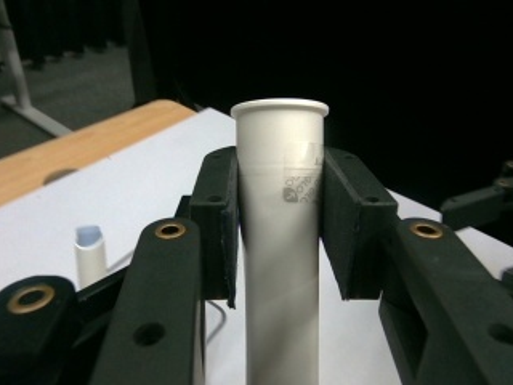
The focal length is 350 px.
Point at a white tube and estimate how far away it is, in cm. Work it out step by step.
Pixel: (90, 247)
Edge pixels: (76, 258), (104, 255)
Size in pixels = sqrt((104 - 76)^2 + (258 - 255)^2) = 28 px
True size: about 1.2 cm
Distance from the camera = focal length * true size / size in pixels = 350 * 1.2 / 28 = 15.0 cm
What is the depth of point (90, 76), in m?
2.167
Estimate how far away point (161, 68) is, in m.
1.383
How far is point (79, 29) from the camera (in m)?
2.284
